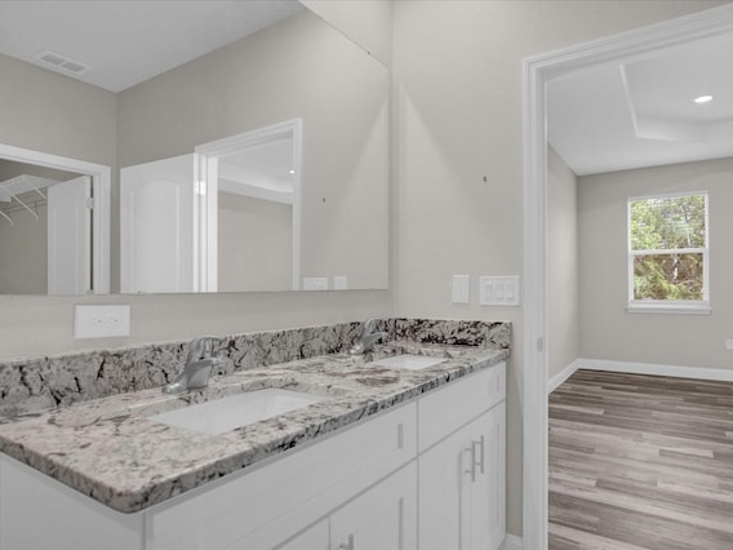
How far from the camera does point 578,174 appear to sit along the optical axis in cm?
614

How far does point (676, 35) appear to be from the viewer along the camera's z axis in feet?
5.44

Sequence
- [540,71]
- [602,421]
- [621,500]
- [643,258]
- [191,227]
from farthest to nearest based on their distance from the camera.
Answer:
[643,258] → [602,421] → [621,500] → [540,71] → [191,227]

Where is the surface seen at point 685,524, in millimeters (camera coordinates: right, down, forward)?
(1513, 1183, 2243)

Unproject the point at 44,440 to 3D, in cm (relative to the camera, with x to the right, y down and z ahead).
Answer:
(-58, 30, 89)

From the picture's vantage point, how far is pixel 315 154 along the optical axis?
78.2 inches

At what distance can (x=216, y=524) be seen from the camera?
0.78 m

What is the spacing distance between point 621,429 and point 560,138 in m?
2.71

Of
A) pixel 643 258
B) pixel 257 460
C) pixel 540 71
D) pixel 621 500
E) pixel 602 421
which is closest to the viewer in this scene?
pixel 257 460

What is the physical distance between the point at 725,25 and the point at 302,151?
153 centimetres

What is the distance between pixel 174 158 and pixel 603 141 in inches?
178

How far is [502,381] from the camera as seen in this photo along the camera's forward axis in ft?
6.40

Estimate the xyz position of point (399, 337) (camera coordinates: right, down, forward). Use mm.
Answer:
(157, 296, 2283)

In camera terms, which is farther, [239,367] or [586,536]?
[586,536]

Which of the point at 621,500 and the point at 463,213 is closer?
the point at 463,213

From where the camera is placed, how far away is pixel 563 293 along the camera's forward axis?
17.9 feet

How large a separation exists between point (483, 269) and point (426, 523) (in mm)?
1046

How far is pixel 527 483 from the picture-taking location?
1920 millimetres

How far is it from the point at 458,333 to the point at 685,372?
489cm

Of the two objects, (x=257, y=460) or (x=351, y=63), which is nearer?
(x=257, y=460)

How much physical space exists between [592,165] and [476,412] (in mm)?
4941

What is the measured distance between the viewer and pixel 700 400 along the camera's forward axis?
4.51 meters

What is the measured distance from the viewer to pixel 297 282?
73.7 inches
